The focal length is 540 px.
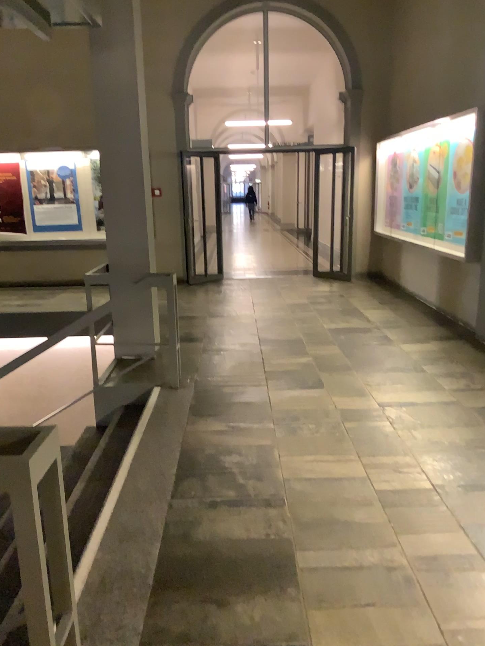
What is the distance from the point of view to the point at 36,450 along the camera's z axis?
1.39 meters

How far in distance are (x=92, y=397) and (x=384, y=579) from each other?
9.49 ft

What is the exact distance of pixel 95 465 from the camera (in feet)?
10.8

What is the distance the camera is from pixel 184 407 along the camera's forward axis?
12.6 feet

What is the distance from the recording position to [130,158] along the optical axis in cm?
459

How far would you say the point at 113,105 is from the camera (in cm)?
450

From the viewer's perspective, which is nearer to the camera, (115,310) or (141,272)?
(115,310)

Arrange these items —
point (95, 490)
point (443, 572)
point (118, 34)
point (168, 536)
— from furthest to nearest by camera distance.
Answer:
point (118, 34) > point (95, 490) > point (168, 536) > point (443, 572)

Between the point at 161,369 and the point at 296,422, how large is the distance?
4.98ft

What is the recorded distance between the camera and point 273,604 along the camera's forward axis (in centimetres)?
200

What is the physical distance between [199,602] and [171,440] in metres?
1.37

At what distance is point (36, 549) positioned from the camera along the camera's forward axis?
4.49 feet

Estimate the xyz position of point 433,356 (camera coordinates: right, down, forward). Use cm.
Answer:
(168, 29, 476)

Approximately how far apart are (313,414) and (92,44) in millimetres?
3483

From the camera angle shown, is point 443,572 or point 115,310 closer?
point 443,572

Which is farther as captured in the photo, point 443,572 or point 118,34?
point 118,34

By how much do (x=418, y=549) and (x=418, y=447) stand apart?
0.95 m

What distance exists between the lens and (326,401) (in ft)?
12.6

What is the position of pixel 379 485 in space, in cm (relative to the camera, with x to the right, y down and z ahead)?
(70, 83, 277)

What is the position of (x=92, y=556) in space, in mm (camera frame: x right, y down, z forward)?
(-631, 986, 2283)

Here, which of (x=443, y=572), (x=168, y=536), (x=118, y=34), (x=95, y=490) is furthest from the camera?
(x=118, y=34)

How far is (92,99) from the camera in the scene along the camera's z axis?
4544mm

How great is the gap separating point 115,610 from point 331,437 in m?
1.71
